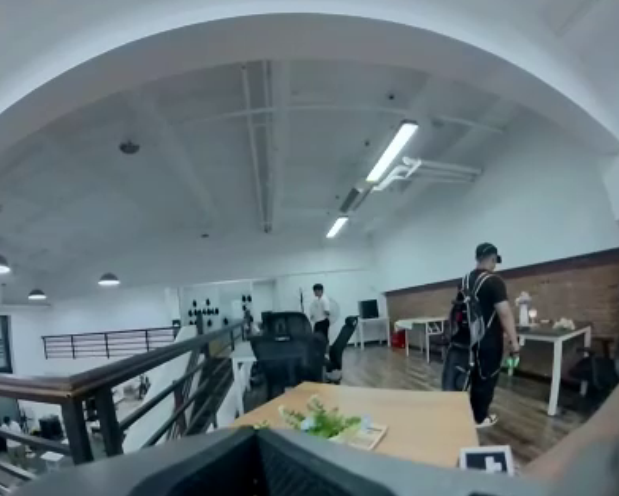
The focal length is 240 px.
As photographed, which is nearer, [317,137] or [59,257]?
[317,137]

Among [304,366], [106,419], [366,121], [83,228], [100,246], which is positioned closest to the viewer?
[106,419]

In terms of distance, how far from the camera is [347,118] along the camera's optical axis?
3050 mm

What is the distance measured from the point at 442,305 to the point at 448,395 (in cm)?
385.7

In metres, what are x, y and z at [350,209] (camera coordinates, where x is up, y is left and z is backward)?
(0.666, -0.716, -4.323)

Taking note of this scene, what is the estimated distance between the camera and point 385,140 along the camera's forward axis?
3.489 metres

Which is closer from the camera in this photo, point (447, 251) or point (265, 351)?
point (265, 351)

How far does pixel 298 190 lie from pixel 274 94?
232.2cm

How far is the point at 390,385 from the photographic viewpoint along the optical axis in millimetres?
2906

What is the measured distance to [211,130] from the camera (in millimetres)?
2876

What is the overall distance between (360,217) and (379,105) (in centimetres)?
294.4

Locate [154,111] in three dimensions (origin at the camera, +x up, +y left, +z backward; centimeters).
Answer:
(163.6, 161.6, -227.6)

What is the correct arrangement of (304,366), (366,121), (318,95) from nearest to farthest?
(304,366), (318,95), (366,121)

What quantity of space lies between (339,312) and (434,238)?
2.444 metres

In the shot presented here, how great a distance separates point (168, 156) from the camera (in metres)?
2.908

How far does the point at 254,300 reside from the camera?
4.845 meters

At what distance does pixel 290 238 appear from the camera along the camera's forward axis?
5531 millimetres

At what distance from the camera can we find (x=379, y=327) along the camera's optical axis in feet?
18.975

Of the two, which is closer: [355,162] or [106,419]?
[106,419]

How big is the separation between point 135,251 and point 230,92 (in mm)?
4109

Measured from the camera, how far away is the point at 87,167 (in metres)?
2.550

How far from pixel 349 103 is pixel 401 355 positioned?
4.370 metres

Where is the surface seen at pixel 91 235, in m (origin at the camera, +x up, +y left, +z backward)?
(0.553, 4.594, -3.926)
